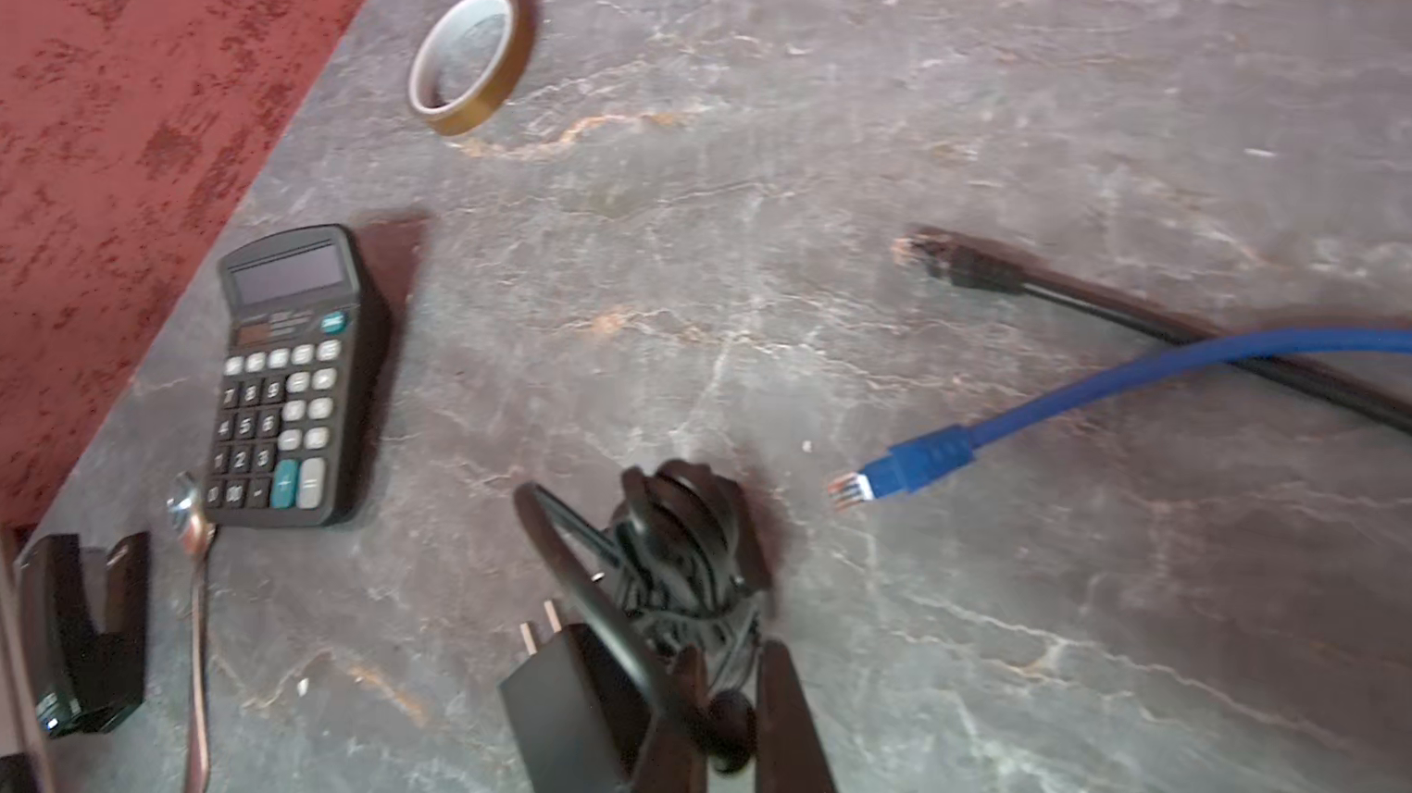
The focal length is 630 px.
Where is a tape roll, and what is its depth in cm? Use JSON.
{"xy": [468, 109], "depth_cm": 36.7}
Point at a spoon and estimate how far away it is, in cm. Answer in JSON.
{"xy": [191, 522], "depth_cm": 35.5}
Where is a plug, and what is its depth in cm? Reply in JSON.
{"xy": [574, 707], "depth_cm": 19.6}
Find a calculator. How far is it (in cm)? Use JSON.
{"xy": [308, 310], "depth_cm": 34.1}
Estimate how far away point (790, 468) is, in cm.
22.1
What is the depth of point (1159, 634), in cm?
16.2
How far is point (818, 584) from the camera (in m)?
0.204
